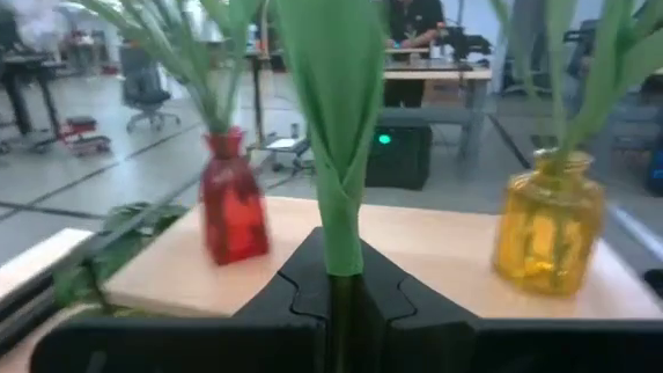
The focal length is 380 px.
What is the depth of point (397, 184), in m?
2.845
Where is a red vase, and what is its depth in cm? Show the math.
Pixel: (233, 211)
Edge pixels: (224, 135), (239, 261)
Size in the image = sqrt((239 - 224)^2 + (261 - 135)^2) = 127 px
True size ≈ 10.8 cm
Distance = focal length * true size / size in the image = 380 * 10.8 / 127 = 32.3 cm
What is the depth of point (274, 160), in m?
3.465
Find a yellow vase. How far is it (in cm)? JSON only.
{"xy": [549, 234], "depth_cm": 25.2}
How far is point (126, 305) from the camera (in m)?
0.292
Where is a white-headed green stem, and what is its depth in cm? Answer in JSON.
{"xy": [331, 139], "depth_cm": 7.8}
